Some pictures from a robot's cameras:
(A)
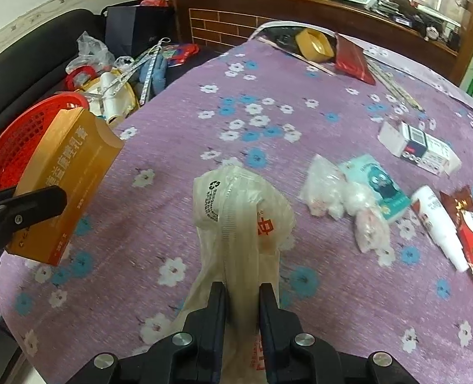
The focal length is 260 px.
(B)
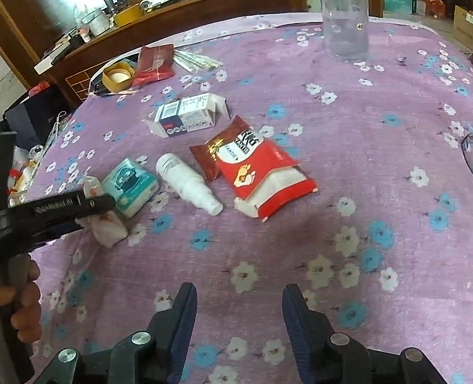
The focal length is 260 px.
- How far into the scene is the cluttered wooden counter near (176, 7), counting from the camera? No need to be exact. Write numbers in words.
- sixty-six centimetres
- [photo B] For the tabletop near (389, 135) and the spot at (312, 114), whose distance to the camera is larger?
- the spot at (312, 114)
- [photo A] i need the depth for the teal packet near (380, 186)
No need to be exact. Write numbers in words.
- twenty-two centimetres
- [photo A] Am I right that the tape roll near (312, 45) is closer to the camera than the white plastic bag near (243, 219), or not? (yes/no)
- no
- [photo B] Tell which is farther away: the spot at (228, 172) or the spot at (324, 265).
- the spot at (228, 172)
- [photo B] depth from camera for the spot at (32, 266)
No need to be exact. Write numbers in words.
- sixteen centimetres
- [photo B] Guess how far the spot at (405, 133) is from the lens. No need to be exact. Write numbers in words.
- twenty-five centimetres
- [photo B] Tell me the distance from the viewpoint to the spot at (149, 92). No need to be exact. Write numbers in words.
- forty-five centimetres
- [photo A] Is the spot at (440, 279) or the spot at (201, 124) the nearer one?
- the spot at (440, 279)
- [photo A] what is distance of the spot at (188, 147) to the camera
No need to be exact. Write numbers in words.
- twenty-nine centimetres
